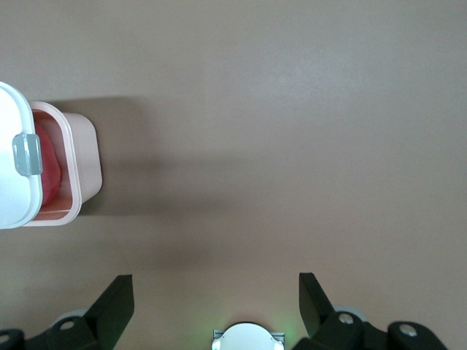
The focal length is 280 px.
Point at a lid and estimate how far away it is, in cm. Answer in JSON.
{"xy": [20, 146], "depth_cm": 45.3}
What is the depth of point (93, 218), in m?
0.700
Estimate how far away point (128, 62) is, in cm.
61.3
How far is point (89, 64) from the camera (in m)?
0.619
